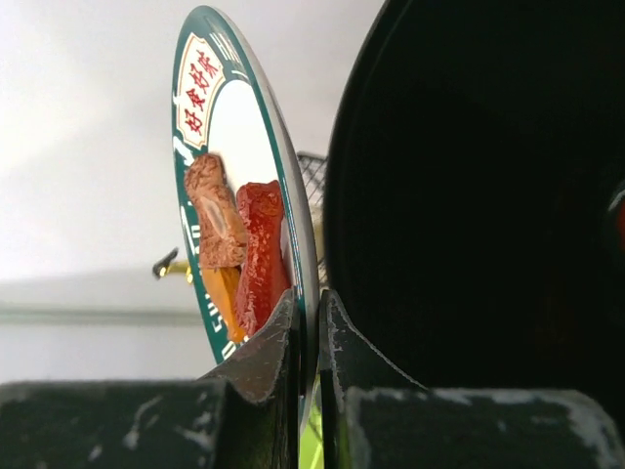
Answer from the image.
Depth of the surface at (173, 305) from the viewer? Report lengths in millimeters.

1060 mm.

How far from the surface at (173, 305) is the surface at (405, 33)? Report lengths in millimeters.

960 mm.

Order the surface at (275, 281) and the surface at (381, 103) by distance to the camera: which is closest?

The surface at (275, 281).

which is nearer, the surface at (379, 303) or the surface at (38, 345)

The surface at (379, 303).

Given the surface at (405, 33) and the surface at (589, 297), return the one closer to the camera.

The surface at (405, 33).

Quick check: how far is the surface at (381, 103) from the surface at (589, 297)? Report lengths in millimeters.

265 mm.

